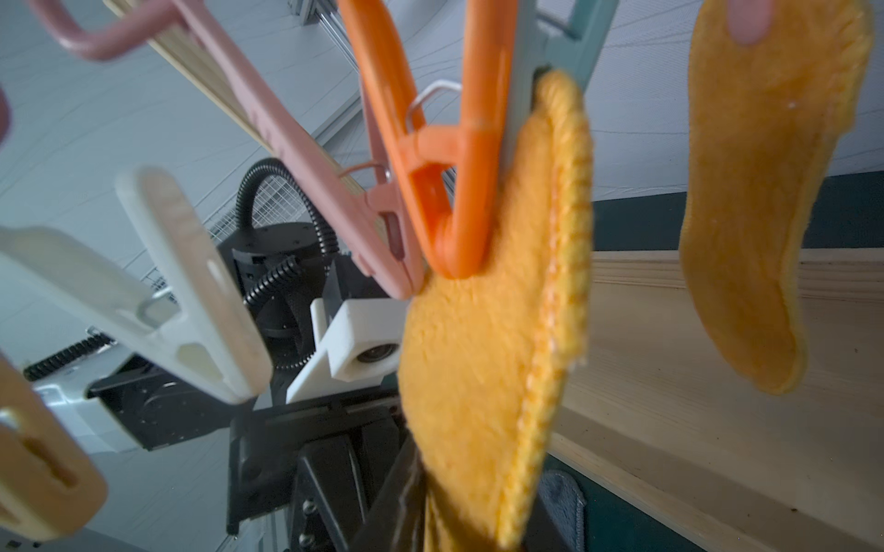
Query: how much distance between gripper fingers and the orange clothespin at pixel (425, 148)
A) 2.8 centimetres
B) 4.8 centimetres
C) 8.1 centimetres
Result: C
